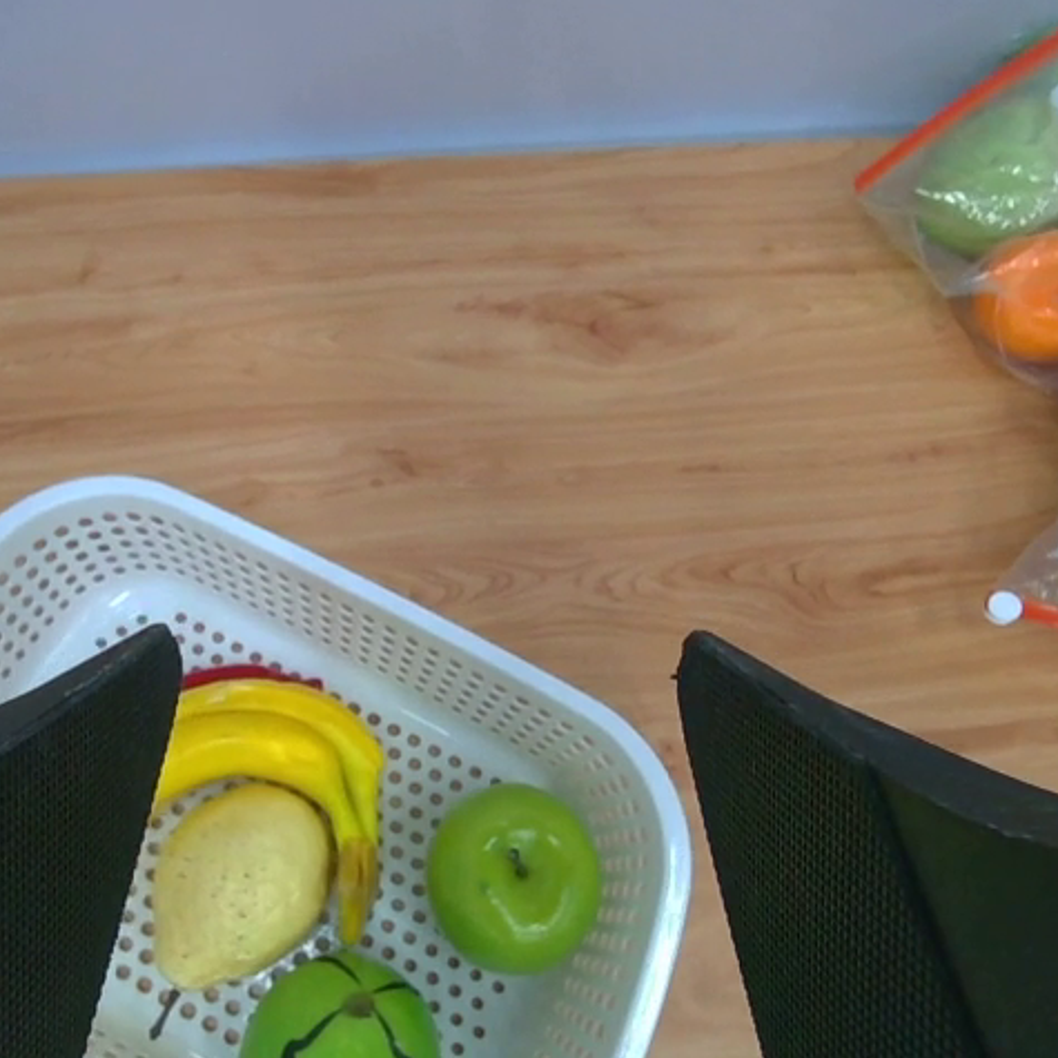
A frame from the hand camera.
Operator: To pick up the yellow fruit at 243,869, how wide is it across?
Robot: 0.074 m
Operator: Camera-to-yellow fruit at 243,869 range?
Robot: 0.361 m
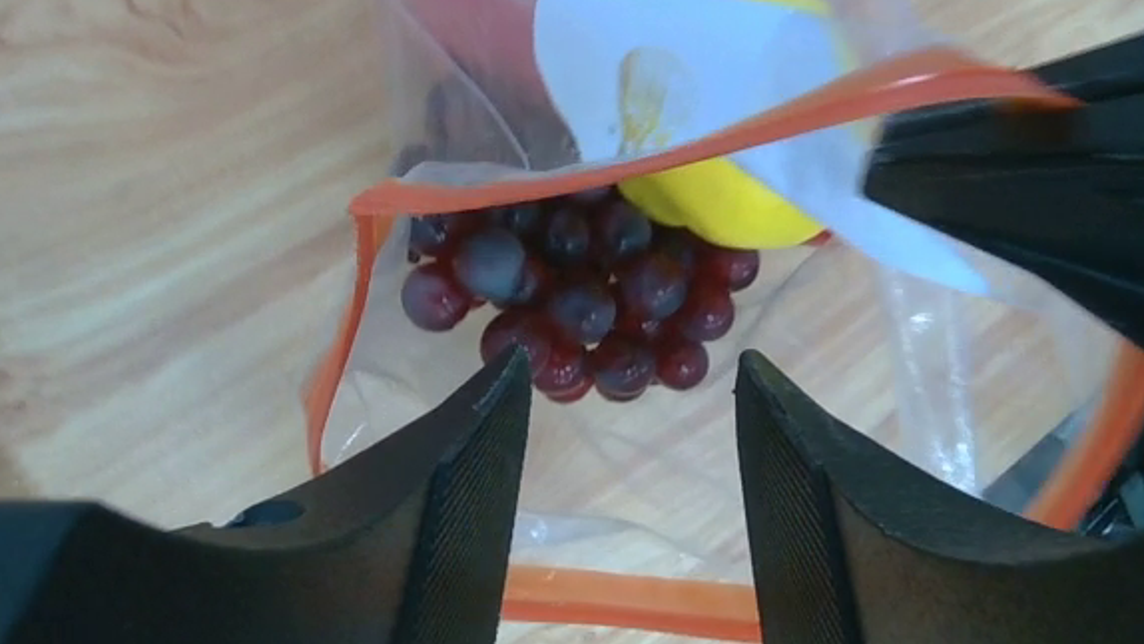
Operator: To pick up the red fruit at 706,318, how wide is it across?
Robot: 0.018 m
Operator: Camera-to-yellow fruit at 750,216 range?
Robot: 0.201 m
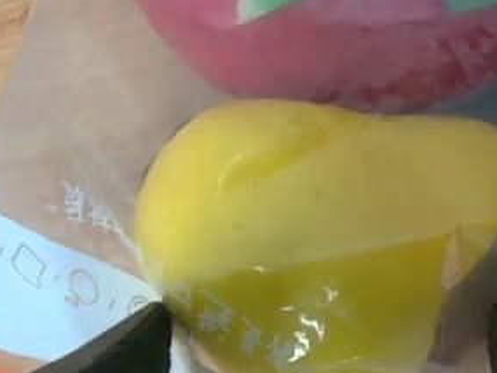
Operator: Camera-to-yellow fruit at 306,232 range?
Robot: 0.134 m
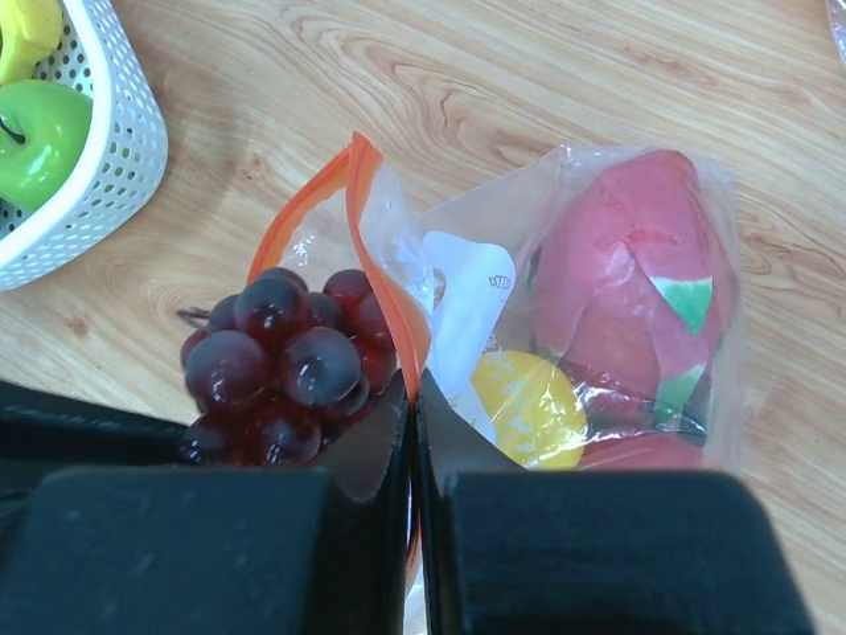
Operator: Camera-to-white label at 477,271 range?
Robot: 0.170 m
